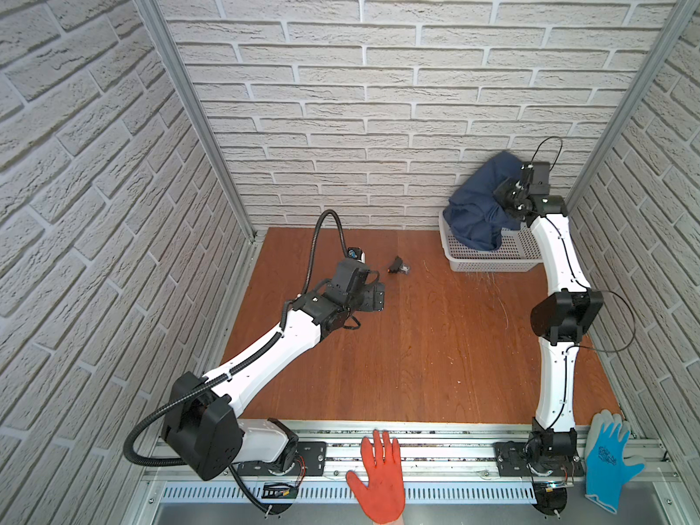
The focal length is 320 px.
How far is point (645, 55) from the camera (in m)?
0.809
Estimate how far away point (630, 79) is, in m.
0.854
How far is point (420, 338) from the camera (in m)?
0.971
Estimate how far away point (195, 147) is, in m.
0.922
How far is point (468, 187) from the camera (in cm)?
108.0
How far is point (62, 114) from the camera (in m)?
0.529
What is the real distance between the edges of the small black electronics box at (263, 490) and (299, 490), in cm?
9.3
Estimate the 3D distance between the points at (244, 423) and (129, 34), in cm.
83.5
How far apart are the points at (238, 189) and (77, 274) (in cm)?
62.6
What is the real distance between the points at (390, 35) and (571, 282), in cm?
70.7
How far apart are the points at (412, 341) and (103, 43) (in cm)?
97.0
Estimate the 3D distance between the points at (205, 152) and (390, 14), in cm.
65.5
